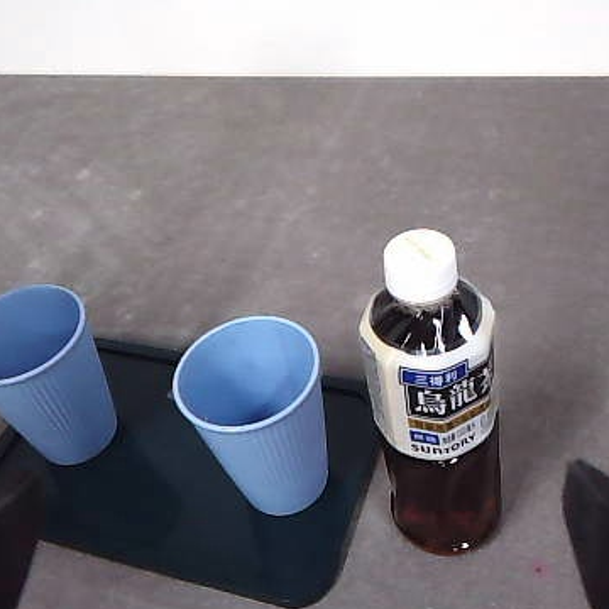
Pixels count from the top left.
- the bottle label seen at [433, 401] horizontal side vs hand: right
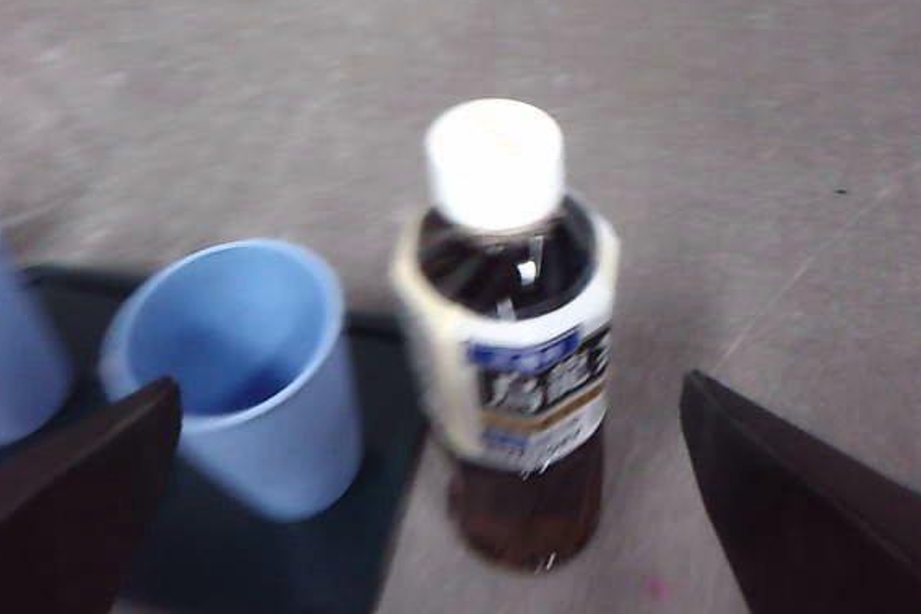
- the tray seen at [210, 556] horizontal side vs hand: left
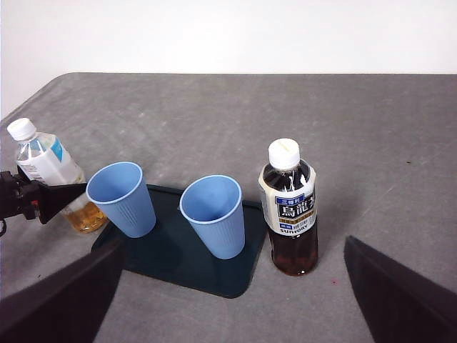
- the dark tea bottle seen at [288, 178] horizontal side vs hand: right
